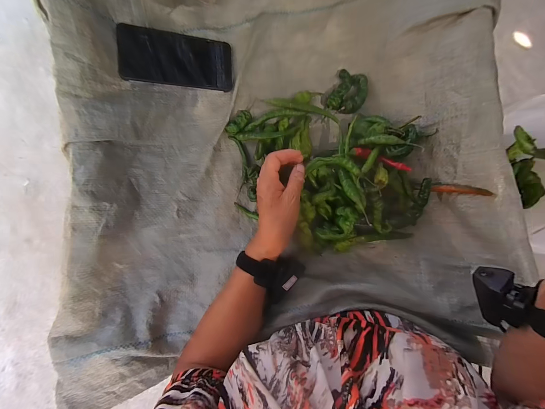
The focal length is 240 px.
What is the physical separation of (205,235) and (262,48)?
33.8cm

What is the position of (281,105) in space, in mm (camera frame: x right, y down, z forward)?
(14, -162, 399)

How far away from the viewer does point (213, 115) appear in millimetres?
428

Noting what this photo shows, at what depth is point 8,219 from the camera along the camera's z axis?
3.085 ft

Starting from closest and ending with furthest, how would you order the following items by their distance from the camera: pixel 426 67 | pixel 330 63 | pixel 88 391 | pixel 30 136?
pixel 88 391
pixel 426 67
pixel 330 63
pixel 30 136

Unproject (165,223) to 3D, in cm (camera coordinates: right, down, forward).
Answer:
(-17.7, 3.1, 40.3)

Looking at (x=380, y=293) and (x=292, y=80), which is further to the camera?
(x=292, y=80)

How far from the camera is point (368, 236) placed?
384mm

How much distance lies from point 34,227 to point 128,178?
0.864 m

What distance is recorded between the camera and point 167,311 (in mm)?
378

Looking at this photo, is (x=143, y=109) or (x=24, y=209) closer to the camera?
(x=143, y=109)

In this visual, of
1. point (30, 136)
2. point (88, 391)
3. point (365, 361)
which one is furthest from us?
point (30, 136)

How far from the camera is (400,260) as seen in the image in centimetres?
38.2

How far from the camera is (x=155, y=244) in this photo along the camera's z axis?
399 millimetres

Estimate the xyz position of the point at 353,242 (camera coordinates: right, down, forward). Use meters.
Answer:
(0.128, 0.061, 0.384)

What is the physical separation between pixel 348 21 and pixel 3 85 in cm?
140.3

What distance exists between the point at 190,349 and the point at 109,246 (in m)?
0.191

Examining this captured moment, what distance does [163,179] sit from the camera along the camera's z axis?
417 millimetres

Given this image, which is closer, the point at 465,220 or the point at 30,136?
the point at 465,220

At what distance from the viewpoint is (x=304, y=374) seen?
25.1 cm

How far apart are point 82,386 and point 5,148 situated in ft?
3.653

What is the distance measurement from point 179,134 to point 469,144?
0.451 meters

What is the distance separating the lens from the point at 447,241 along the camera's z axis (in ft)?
1.232
